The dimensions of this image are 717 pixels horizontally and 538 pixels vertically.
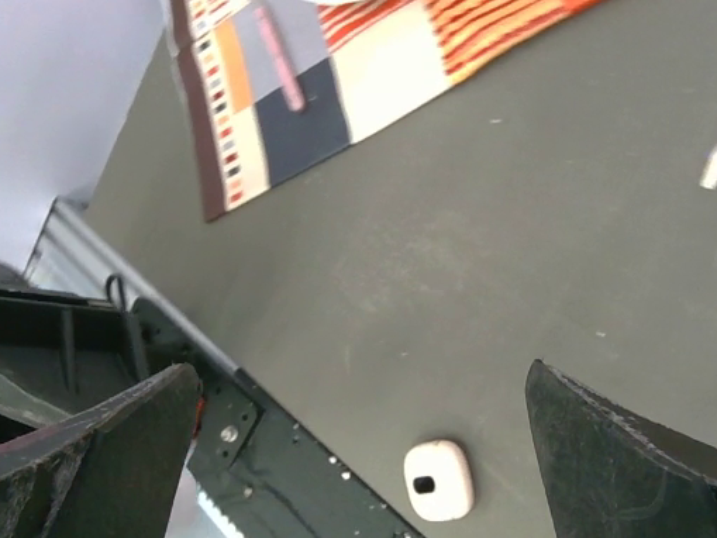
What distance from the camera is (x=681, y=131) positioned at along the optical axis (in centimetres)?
33.9

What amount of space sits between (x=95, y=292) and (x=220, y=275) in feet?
0.626

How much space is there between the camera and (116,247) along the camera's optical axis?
24.27 inches

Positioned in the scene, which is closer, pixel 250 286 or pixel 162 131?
pixel 250 286

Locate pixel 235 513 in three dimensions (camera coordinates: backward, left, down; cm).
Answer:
(-47.7, 10.8, 21.6)

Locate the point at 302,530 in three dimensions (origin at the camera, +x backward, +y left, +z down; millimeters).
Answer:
(-440, 46, 214)

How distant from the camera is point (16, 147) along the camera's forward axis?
62.0cm

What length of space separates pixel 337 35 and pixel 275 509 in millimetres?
407

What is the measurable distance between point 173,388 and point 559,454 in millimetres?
90

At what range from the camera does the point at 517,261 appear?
38.2cm

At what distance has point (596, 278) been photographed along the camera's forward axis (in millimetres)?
354

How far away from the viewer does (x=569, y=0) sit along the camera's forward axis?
37.4 centimetres

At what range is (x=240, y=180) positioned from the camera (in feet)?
1.733

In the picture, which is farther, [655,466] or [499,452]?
[499,452]

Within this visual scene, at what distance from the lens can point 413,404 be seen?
0.410 meters

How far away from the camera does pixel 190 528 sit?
19.87 inches

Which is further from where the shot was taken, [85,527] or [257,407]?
[257,407]

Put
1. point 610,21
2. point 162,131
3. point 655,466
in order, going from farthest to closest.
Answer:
point 162,131, point 610,21, point 655,466

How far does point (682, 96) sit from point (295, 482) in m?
0.398

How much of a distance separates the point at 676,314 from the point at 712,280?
0.091 feet

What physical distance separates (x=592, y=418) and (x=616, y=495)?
1.5 cm

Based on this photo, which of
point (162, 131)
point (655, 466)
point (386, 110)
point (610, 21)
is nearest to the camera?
point (655, 466)

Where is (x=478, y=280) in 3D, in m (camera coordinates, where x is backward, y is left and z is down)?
(-0.396, -0.086, 0.009)
